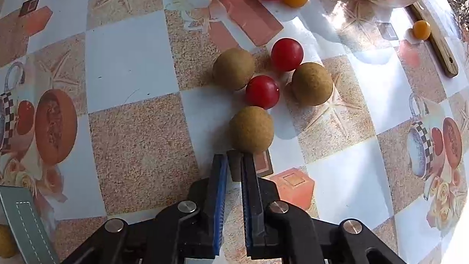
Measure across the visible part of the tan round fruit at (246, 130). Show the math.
Actual size ≈ 2.4 cm
Endpoints: (229, 130), (274, 130)
Size in pixels = 274 - 229 = 45 px
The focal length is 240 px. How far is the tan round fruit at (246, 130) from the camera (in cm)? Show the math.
Distance from the camera = focal length × actual size / size in pixels = 240 × 2.4 / 45 = 12.8 cm
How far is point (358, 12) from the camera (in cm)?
18.3
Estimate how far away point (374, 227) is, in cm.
12.9
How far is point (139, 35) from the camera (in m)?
0.15
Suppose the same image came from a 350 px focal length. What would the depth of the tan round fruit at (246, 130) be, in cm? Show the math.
Distance from the camera = focal length × actual size / size in pixels = 350 × 2.4 / 45 = 18.7 cm
